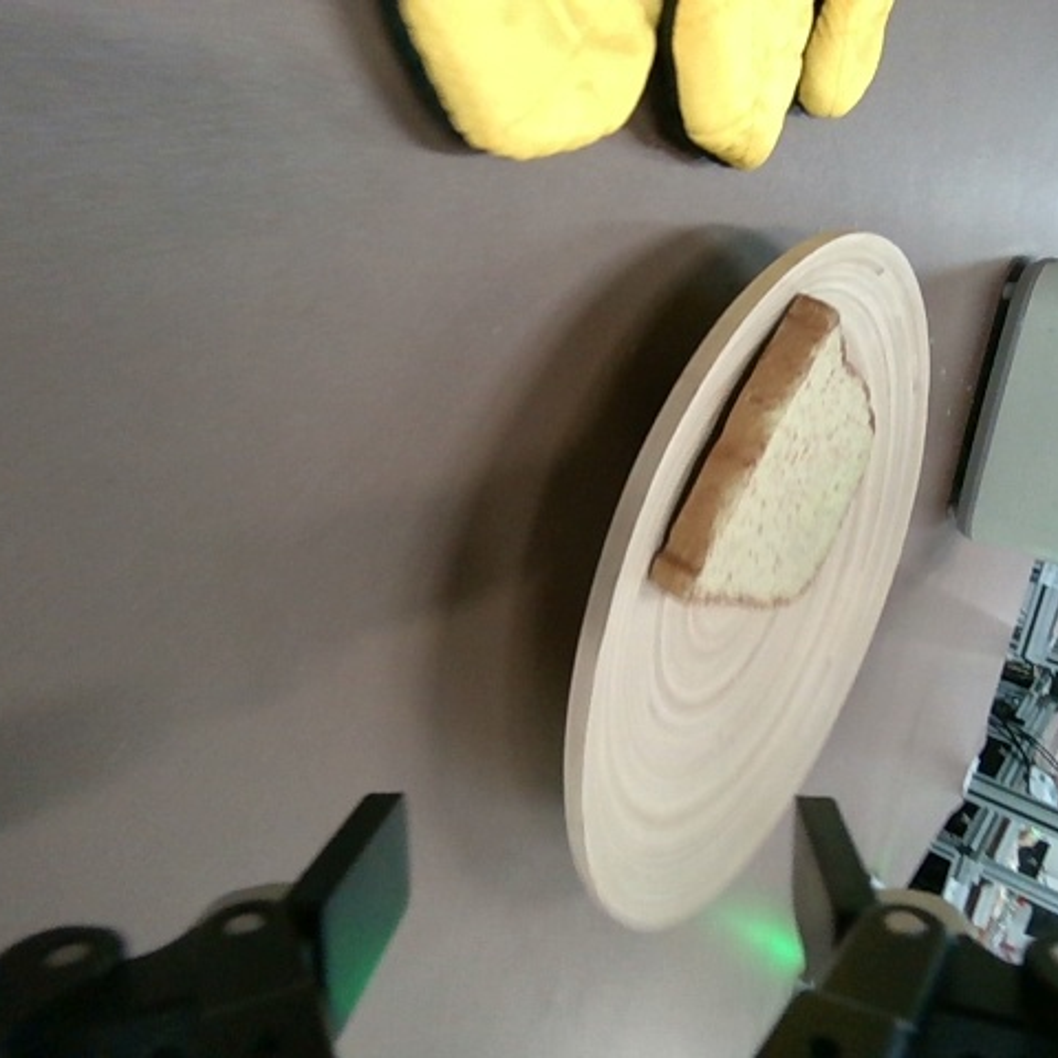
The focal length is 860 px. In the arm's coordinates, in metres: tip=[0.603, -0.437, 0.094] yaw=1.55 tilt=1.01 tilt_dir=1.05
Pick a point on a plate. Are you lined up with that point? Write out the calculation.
Plate: at (702, 706)
Spot straight below the gripper: (288, 679)
Gap right in the image ≈ 0.176 m
Gap up in the image ≈ -0.124 m
Image right, in the arm's axes = (cos(yaw), sin(yaw)) = (cos(1.55), sin(1.55)) = (0.021, 1.000)
Image up, in the arm's axes = (-sin(yaw), cos(yaw)) = (-1.000, 0.021)
Move = gap right · image right + gap up · image up = 0.176 · (0.021, 1.000) + (-0.124) · (-1.000, 0.021) = (0.128, 0.173) m
Goal = tip + move = (0.603, -0.437) + (0.128, 0.173) = (0.731, -0.264) m
Distance to move = √(0.128² + 0.173²) = 0.215 m
Lined up (within 0.02 m)? 0.215 ≥ 0.02, so no
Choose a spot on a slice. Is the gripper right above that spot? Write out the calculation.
Slice: at (761, 516)
Spot straight below the gripper: (288, 679)
Gap right in the image ≈ 0.170 m
Gap up in the image ≈ -0.015 m (measured in the arm's xy plane; from this camera angle, the point appears above the landing spot)
Image right, in the arm's axes = (cos(yaw), sin(yaw)) = (cos(1.55), sin(1.55)) = (0.021, 1.000)
Image up, in the arm's axes = (-sin(yaw), cos(yaw)) = (-1.000, 0.021)
Move = gap right · image right + gap up · image up = 0.170 · (0.021, 1.000) + (-0.015) · (-1.000, 0.021) = (0.019, 0.170) m
Goal = tip + move = (0.603, -0.437) + (0.019, 0.170) = (0.622, -0.267) m
Distance to move = √(0.019² + 0.170²) = 0.171 m
Lined up (within 0.02 m)? 0.171 ≥ 0.02, so no
